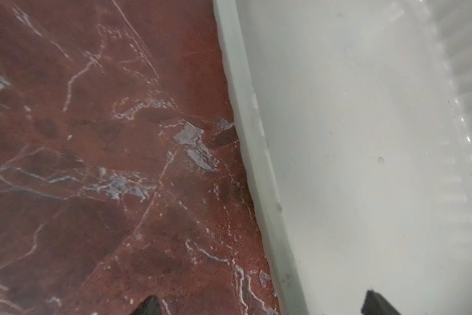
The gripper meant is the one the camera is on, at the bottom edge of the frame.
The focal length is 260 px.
- Looking at the image, is the storage box near 354,128 situated on the gripper's left or right?
= right
- In the camera's picture, would you move the gripper up or down to point at the storage box near 354,128?
= up
- By how much should the gripper move forward to bring its tips level with the storage box near 354,128 in centimetres?
= 13.5
